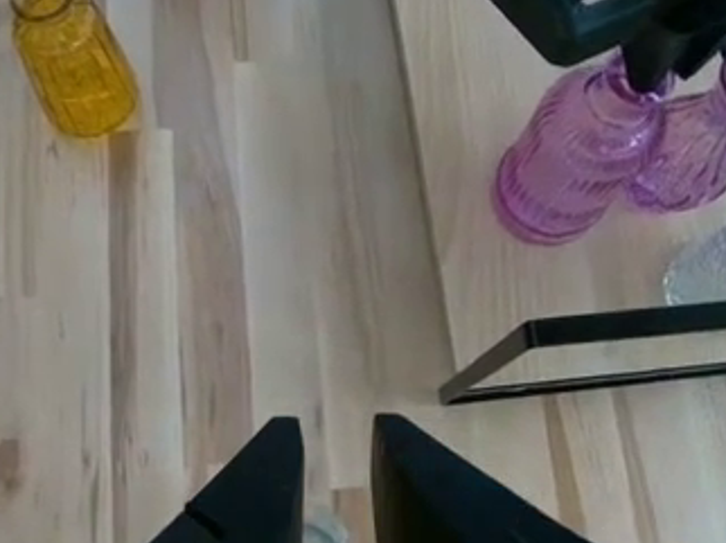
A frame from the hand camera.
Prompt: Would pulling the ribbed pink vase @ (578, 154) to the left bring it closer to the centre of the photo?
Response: yes

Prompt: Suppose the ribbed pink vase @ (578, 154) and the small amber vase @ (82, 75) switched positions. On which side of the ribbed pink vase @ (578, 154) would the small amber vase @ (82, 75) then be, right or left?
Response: right

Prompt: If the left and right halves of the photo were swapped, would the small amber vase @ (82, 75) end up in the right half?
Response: yes

